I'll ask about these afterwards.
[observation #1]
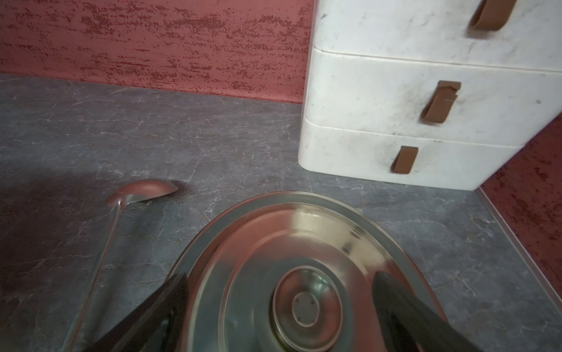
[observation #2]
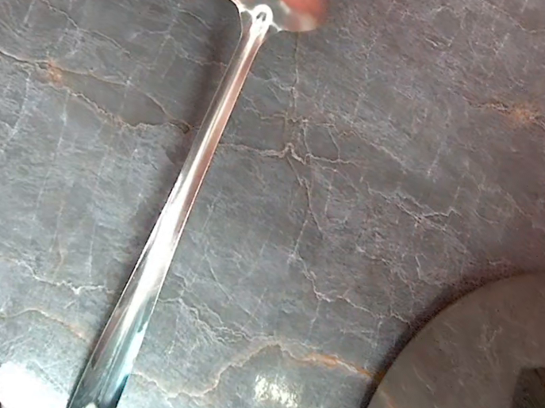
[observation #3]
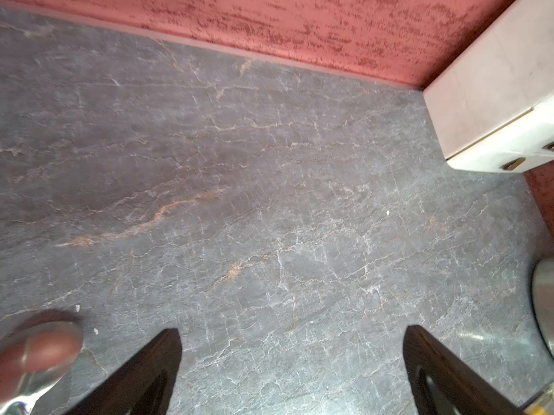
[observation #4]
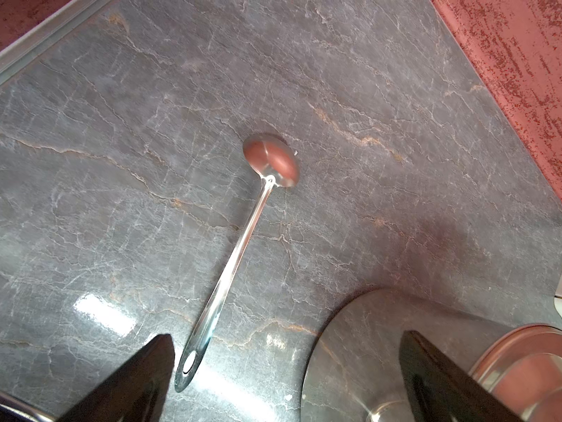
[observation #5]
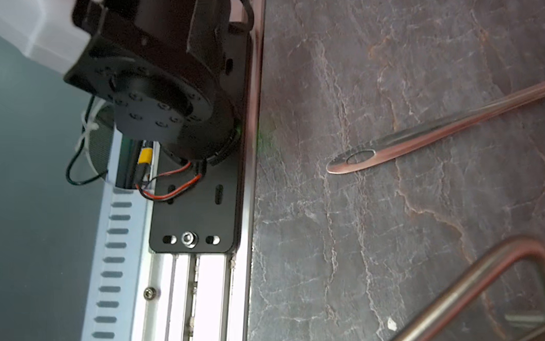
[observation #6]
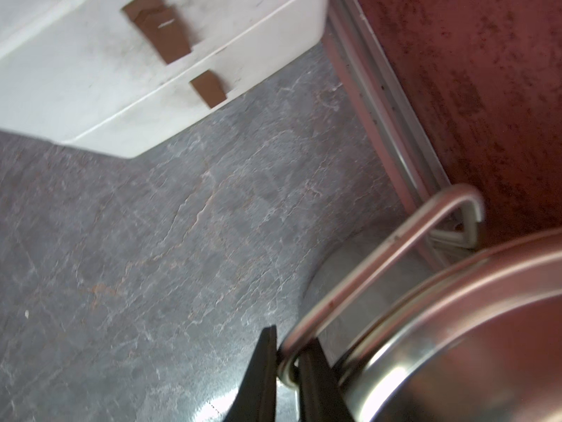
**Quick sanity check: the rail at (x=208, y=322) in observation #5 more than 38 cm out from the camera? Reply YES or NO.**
NO

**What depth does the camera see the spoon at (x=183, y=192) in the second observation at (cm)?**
Approx. 25.1 cm

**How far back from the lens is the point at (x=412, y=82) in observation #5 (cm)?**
Approx. 30.4 cm

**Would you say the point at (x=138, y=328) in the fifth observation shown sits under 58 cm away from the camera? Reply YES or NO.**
YES

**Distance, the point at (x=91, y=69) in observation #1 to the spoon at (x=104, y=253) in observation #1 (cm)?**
Approx. 50.3 cm

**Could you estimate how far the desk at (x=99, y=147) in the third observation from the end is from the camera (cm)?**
Approx. 23.3 cm

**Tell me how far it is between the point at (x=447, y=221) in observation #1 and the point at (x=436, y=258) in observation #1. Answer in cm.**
Approx. 5.9 cm

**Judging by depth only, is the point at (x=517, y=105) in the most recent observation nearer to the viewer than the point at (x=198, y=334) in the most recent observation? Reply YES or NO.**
YES

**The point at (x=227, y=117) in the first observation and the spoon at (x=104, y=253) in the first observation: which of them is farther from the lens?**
The point at (x=227, y=117) in the first observation

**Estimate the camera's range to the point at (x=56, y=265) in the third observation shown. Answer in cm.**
Approx. 25.7 cm

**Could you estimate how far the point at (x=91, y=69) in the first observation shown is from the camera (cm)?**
Approx. 48.6 cm

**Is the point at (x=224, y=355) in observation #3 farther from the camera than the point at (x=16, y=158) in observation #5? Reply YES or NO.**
NO

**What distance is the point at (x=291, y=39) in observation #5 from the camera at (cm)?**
Approx. 34.0 cm

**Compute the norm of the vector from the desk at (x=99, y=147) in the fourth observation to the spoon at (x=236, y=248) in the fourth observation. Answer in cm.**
Approx. 16.3 cm

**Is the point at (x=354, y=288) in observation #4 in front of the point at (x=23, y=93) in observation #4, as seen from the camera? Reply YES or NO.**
NO

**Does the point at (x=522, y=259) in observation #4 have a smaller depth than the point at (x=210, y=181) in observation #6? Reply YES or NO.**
NO

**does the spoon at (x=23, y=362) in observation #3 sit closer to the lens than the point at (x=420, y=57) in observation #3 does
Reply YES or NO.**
YES

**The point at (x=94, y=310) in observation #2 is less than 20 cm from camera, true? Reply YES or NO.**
NO

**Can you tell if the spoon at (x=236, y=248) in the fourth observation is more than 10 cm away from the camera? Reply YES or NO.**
YES

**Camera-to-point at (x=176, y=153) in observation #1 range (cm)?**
Approx. 31.6 cm

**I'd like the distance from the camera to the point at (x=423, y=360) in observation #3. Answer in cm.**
Approx. 7.9 cm

